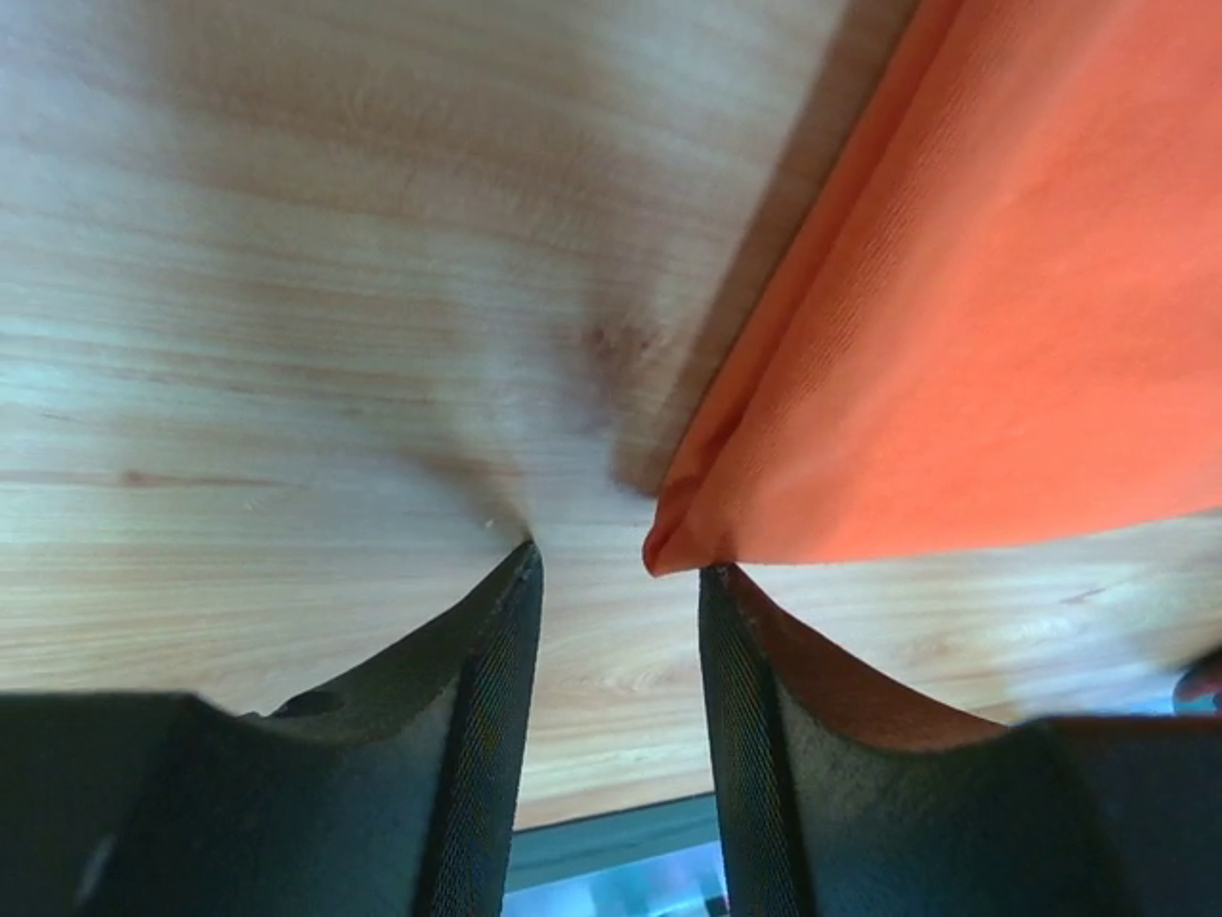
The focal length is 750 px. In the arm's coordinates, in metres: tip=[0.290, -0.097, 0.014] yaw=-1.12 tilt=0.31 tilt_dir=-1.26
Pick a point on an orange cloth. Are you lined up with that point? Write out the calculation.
Orange cloth: at (974, 362)
Where the gripper would land: (607, 536)
Offset right in the image ≈ 0.064 m
Offset up in the image ≈ 0.039 m
Image right, in the arm's axes = (cos(yaw), sin(yaw)) = (cos(-1.12), sin(-1.12)) = (0.436, -0.900)
Image up, in the arm's axes = (-sin(yaw), cos(yaw)) = (0.900, 0.436)
Move = offset right · image right + offset up · image up = 0.064 · (0.436, -0.900) + 0.039 · (0.900, 0.436) = (0.063, -0.041) m
Goal = tip + move = (0.290, -0.097) + (0.063, -0.041) = (0.353, -0.138) m
Distance to move = √(0.063² + (-0.041)²) = 0.075 m
Lined up (within 0.02 m)? 0.075 ≥ 0.02, so no
